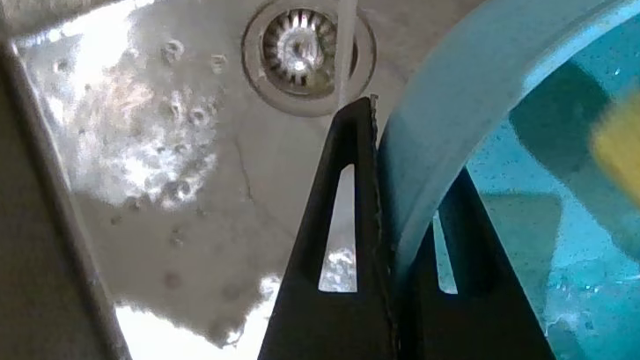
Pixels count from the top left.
I need to know if the spot at pixel (119, 16) is closer than 0.8 m to the camera.

Yes

What's the distance from my viewpoint to the spot at pixel (263, 205)? No need to be exact.

I'd estimate 0.48 m.

depth of the drain at (305, 52)
No need to be exact. Write missing for anything that's not in the picture.

Approximately 0.50 m.

